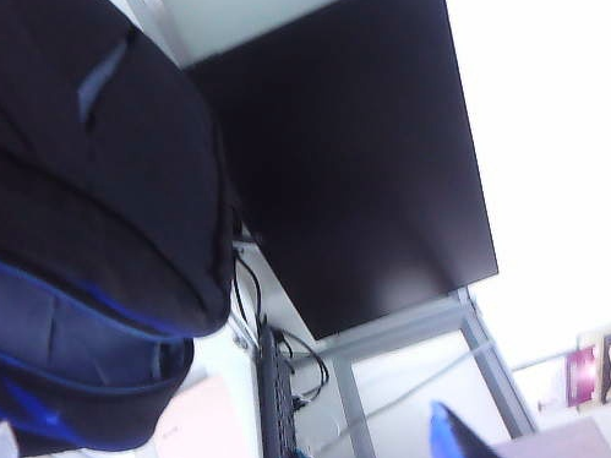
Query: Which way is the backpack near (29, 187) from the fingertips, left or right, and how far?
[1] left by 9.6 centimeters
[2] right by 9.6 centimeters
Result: [1]
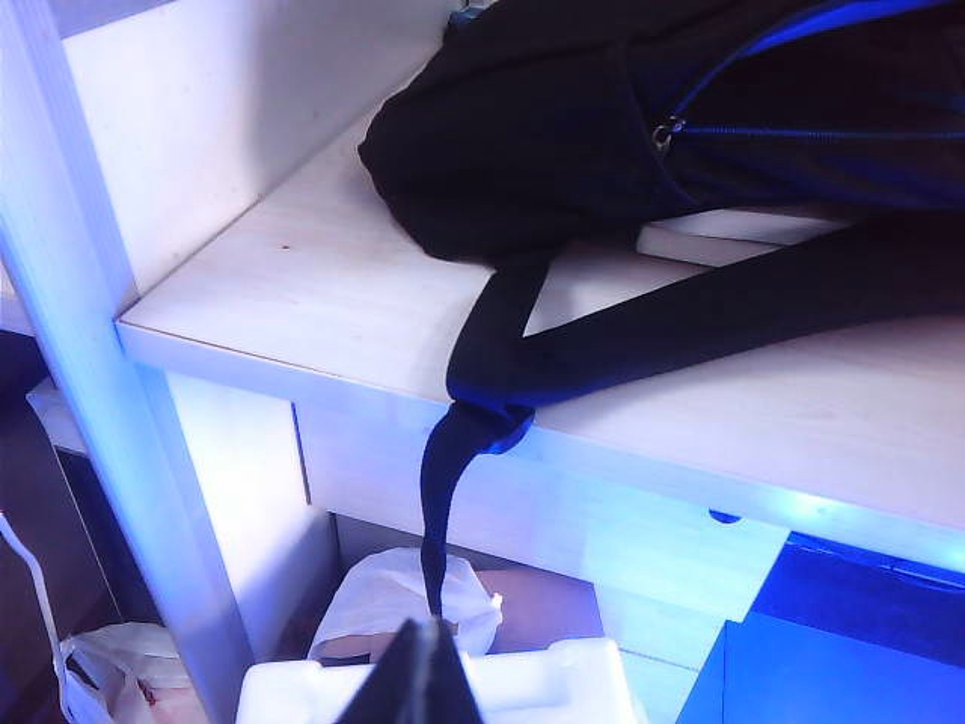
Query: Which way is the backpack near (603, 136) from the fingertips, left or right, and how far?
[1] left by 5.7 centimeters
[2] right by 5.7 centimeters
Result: [2]
